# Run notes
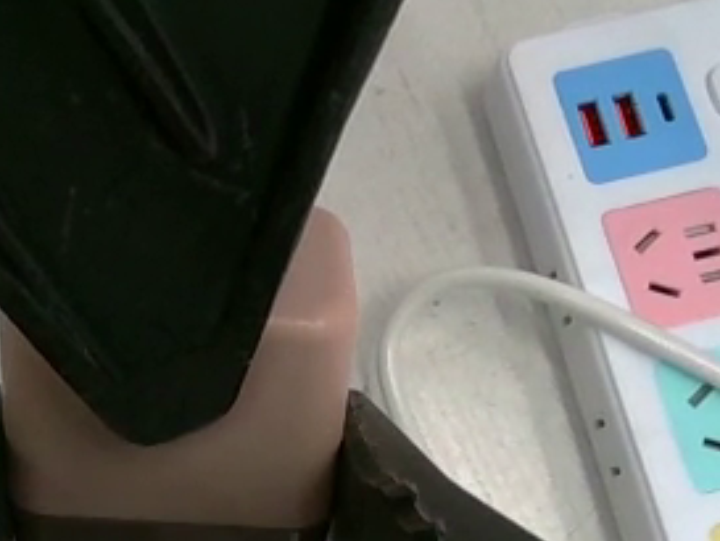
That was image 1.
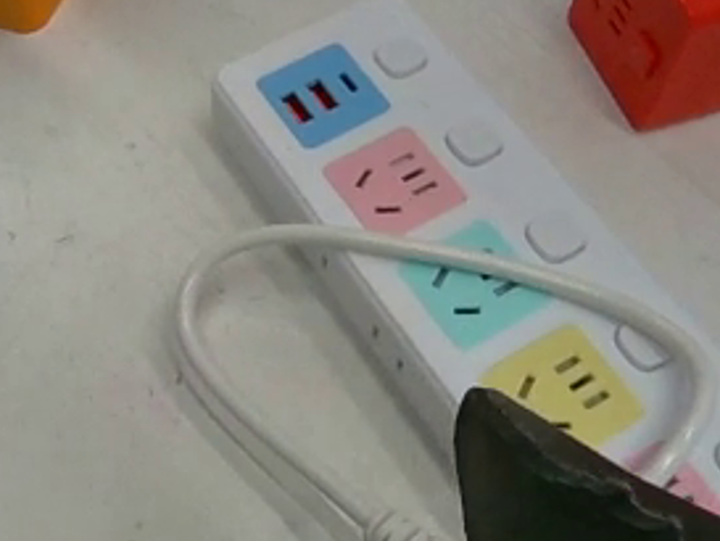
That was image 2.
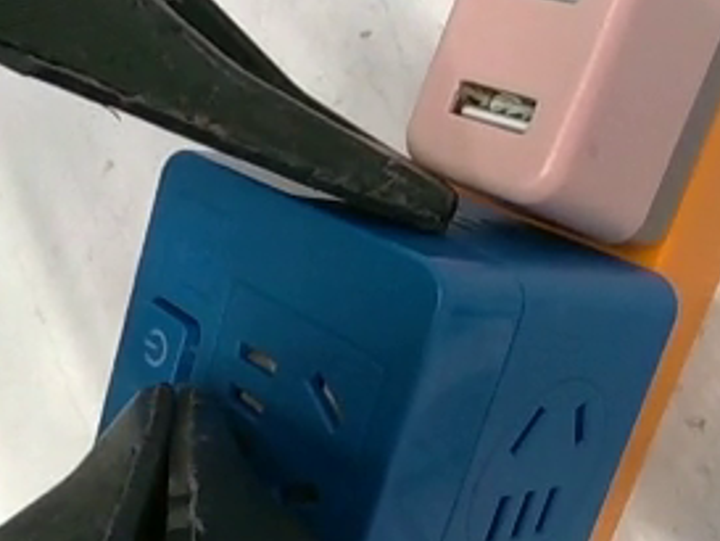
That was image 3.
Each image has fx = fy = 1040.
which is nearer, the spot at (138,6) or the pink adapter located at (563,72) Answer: The spot at (138,6).
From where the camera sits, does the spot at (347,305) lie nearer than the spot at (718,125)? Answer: Yes.
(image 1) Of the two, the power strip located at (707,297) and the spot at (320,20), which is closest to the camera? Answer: The spot at (320,20).
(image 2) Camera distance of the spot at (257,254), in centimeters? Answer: 35.2 centimeters.
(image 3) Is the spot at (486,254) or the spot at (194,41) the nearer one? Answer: The spot at (194,41).
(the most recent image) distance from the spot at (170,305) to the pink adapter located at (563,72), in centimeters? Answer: 6.5 centimeters.
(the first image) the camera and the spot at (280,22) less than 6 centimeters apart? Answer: No.
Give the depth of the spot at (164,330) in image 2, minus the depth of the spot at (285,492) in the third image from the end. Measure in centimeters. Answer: 21.3 centimeters.
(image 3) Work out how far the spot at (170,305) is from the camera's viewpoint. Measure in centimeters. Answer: 15.4 centimeters.
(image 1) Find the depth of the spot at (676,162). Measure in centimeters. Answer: 29.1 centimeters.
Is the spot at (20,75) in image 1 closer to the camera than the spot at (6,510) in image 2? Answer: Yes.
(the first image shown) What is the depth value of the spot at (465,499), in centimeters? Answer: 10.3 centimeters.
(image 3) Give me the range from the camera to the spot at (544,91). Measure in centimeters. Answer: 14.2 centimeters.
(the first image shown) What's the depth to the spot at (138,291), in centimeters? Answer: 9.5 centimeters.
